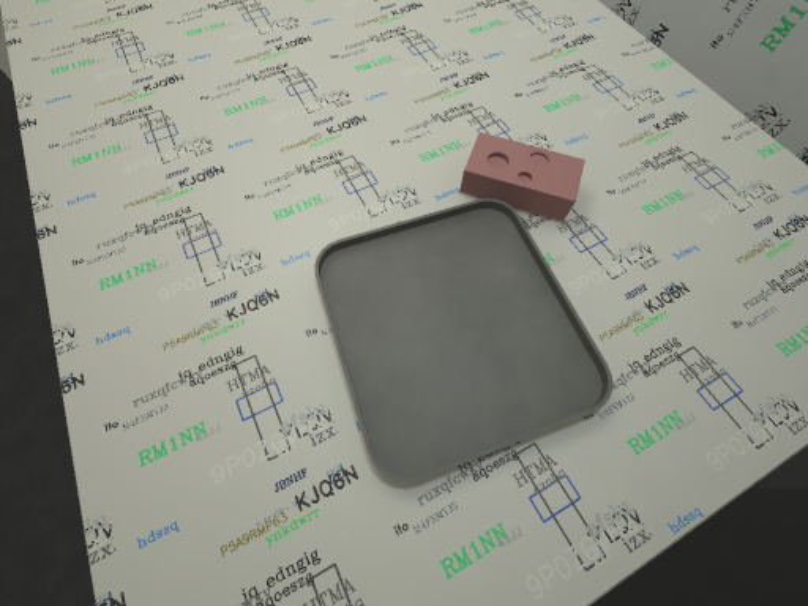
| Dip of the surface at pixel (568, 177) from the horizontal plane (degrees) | 0 |
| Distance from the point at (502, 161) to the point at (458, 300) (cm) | 16 |
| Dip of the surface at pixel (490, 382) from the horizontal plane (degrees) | 0 |
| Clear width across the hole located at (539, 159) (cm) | 2 |
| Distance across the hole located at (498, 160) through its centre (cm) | 2 |
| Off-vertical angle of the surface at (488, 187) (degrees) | 1 |
